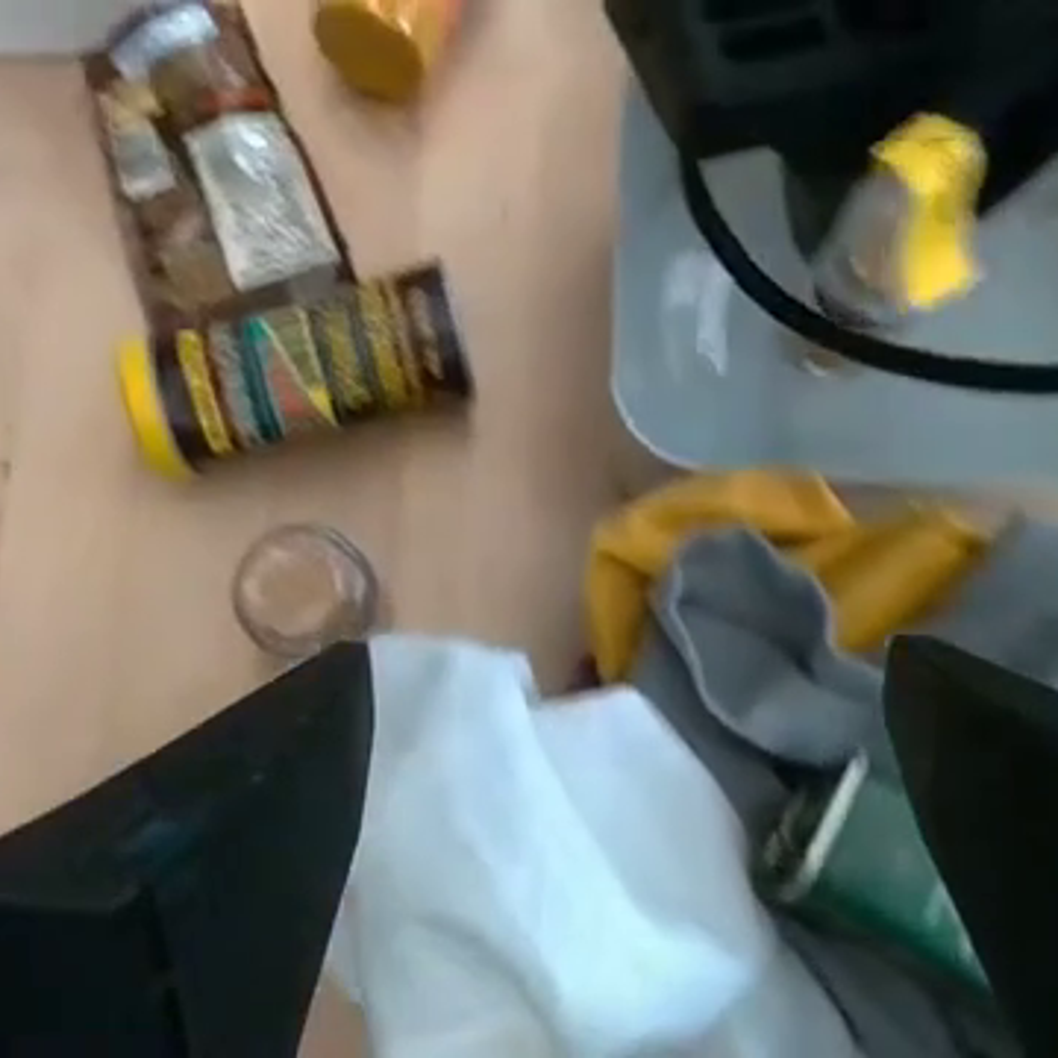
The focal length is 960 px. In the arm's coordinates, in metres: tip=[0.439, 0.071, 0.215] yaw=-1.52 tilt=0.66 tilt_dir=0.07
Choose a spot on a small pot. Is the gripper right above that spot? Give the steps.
Small pot: at (304, 583)
Spot straight below the gripper: (582, 753)
Error right in the picture: about -0.077 m
Error up in the picture: about 0.051 m
Picture right, in the arm's axes = (cos(yaw), sin(yaw)) = (cos(-1.52), sin(-1.52)) = (0.051, -0.999)
Picture up, in the arm's axes = (-sin(yaw), cos(yaw)) = (0.999, 0.051)
Move = error right * picture right + error up * picture up = -0.077 * (0.051, -0.999) + 0.051 * (0.999, 0.051) = (0.047, 0.080) m
New position = tip + move = (0.439, 0.071) + (0.047, 0.080) = (0.486, 0.151) m
Length of the move = sqrt(0.047^2 + 0.080^2) = 0.093 m
Lined up (within 0.02 m)? 0.093 >= 0.02, so no
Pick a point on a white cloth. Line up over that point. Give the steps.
White cloth: at (533, 839)
Spot straight below the gripper: (582, 753)
Error right in the picture: about -0.010 m
Error up in the picture: about -0.018 m
Picture right, in the arm's axes = (cos(yaw), sin(yaw)) = (cos(-1.52), sin(-1.52)) = (0.051, -0.999)
Picture up, in the arm's axes = (-sin(yaw), cos(yaw)) = (0.999, 0.051)
Move = error right * picture right + error up * picture up = -0.010 * (0.051, -0.999) + (-0.018) * (0.999, 0.051) = (-0.018, 0.009) m
New position = tip + move = (0.439, 0.071) + (-0.018, 0.009) = (0.421, 0.080) m
Length of the move = sqrt((-0.018)^2 + 0.009^2) = 0.02012 m
Lined up to begin with (within 0.02 m)? 0.02012 >= 0.02, so no
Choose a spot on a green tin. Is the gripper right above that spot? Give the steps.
Green tin: at (856, 853)
Spot straight below the gripper: (582, 753)
Error right in the picture: about 0.051 m
Error up in the picture: about -0.021 m
Picture right, in the arm's axes = (cos(yaw), sin(yaw)) = (cos(-1.52), sin(-1.52)) = (0.051, -0.999)
Picture up, in the arm's axes = (-sin(yaw), cos(yaw)) = (0.999, 0.051)
Move = error right * picture right + error up * picture up = 0.051 * (0.051, -0.999) + (-0.021) * (0.999, 0.051) = (-0.018, -0.052) m
New position = tip + move = (0.439, 0.071) + (-0.018, -0.052) = (0.421, 0.019) m
Length of the move = sqrt((-0.018)^2 + (-0.052)^2) = 0.055 m
Lined up (within 0.02 m)? 0.055 >= 0.02, so no
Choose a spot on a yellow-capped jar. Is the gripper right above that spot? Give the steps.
Yellow-capped jar: at (298, 371)
Spot straight below the gripper: (582, 753)
Error right in the picture: about -0.085 m
Error up in the picture: about 0.120 m
Picture right, in the arm's axes = (cos(yaw), sin(yaw)) = (cos(-1.52), sin(-1.52)) = (0.051, -0.999)
Picture up, in the arm's axes = (-sin(yaw), cos(yaw)) = (0.999, 0.051)
Move = error right * picture right + error up * picture up = -0.085 * (0.051, -0.999) + 0.120 * (0.999, 0.051) = (0.116, 0.091) m
New position = tip + move = (0.439, 0.071) + (0.116, 0.091) = (0.555, 0.162) m
Length of the move = sqrt(0.116^2 + 0.091^2) = 0.147 m
Lined up (within 0.02 m)? 0.147 >= 0.02, so no
